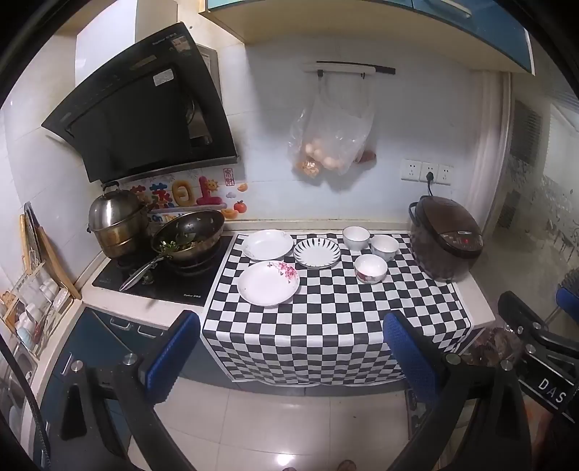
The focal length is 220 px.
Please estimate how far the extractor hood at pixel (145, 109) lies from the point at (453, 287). 117.1 centimeters
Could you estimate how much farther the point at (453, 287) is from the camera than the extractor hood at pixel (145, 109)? 13.2 centimeters
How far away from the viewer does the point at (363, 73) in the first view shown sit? 53.5 centimeters
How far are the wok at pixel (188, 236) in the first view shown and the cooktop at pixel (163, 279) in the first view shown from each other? 20.5 centimeters
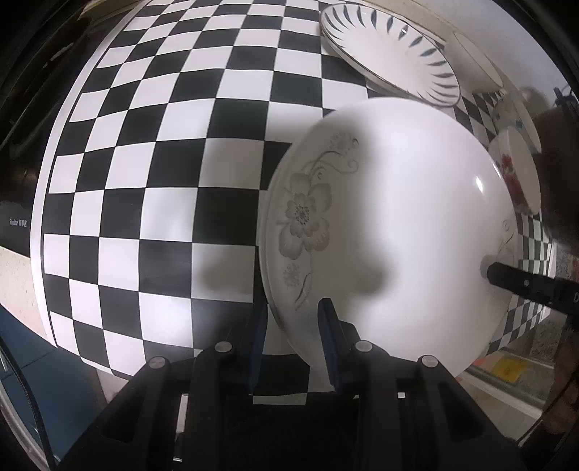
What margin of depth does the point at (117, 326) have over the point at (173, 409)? 7.6 centimeters
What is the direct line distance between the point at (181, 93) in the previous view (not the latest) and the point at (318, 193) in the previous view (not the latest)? 62.8 centimeters
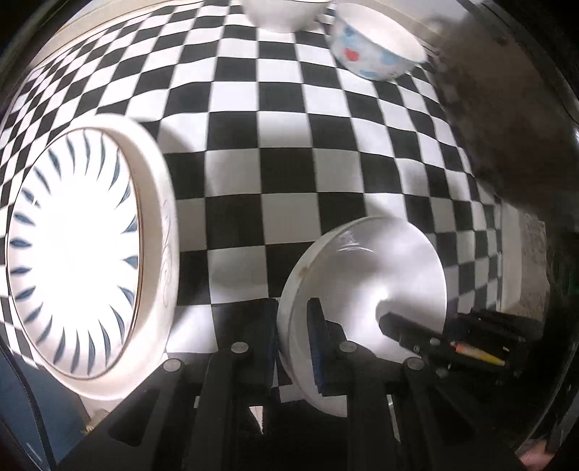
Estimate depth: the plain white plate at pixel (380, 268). 15.8 centimeters
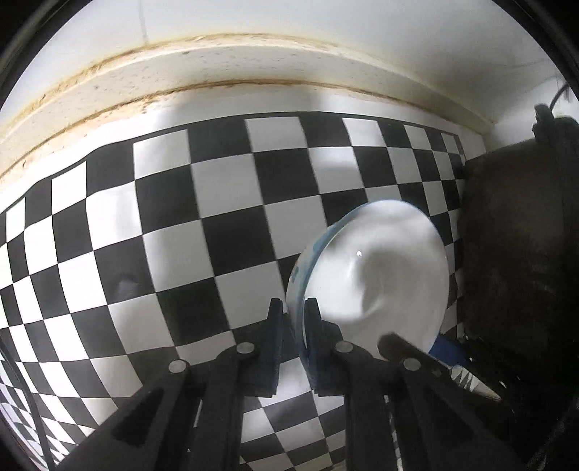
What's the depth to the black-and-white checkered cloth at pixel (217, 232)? 13.2 centimeters
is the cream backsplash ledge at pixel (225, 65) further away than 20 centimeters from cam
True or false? false
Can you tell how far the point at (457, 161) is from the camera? 21.7 centimeters
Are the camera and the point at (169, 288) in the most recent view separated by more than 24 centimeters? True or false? false
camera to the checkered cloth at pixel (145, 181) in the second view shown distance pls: 13.4 centimeters
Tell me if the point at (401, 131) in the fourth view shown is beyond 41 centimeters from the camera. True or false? false
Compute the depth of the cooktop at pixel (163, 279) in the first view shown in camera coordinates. 74.0 centimeters
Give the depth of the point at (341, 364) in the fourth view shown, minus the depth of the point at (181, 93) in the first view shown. -39.9 centimeters
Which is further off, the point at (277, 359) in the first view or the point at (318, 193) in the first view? the point at (318, 193) in the first view
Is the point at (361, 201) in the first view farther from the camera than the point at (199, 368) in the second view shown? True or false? true
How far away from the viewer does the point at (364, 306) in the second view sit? 14.2 centimeters
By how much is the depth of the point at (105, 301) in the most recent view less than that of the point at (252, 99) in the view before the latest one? 5.3 centimeters
